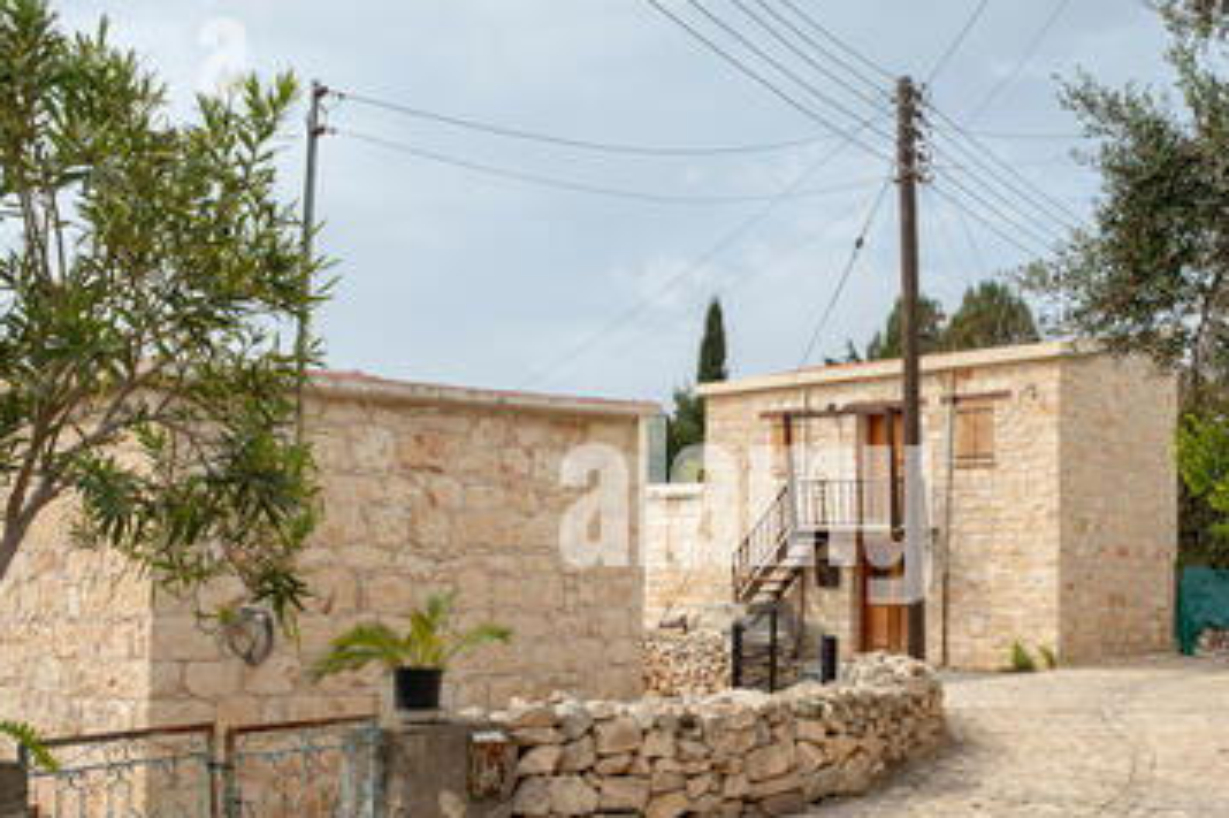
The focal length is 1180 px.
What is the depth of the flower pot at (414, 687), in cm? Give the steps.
Endpoints: (392, 688), (442, 688)
Actual size ≈ 27.4 cm
Size in the image = 442 − 392 = 50 px
Distance from the camera = focal length × actual size / size in the image = 1180 × 27.4 / 50 = 646.6 cm
